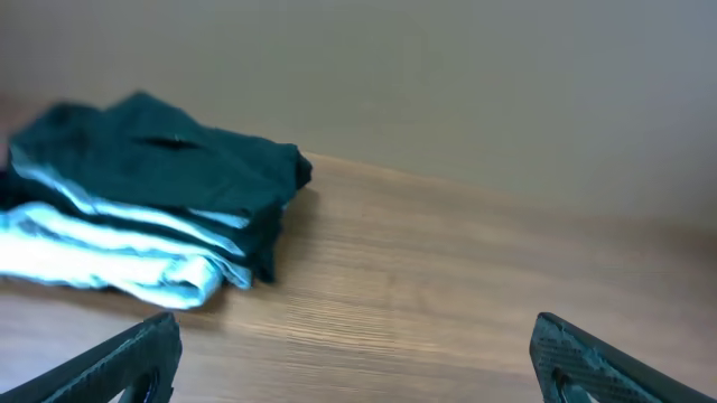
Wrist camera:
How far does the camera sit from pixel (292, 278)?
~351 mm
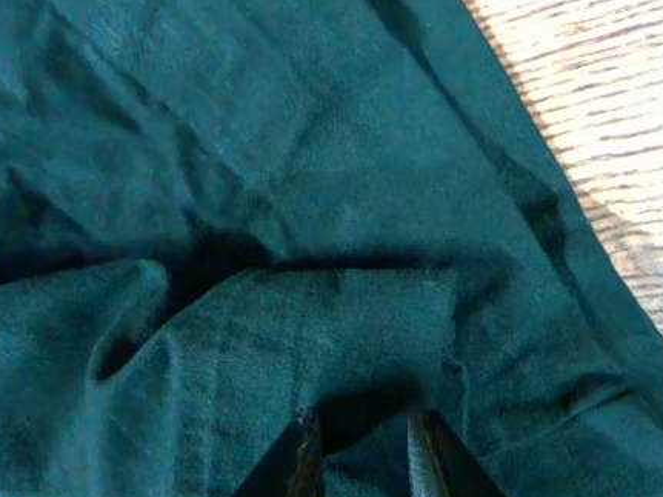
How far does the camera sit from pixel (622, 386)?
~104 mm
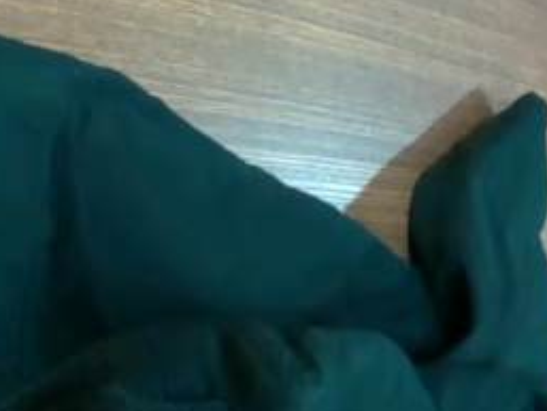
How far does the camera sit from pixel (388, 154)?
~391 mm
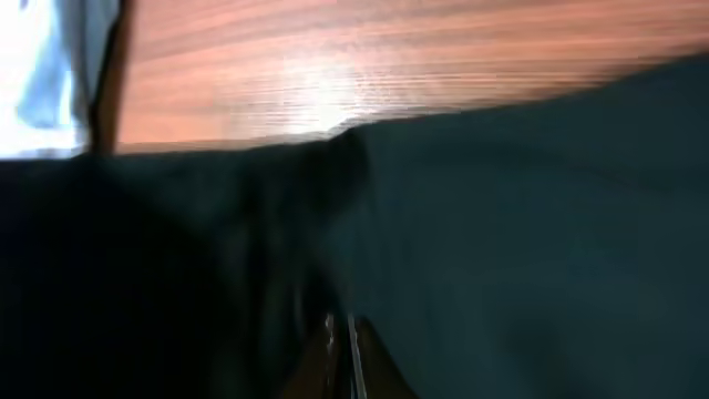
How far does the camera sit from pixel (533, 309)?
~135 mm
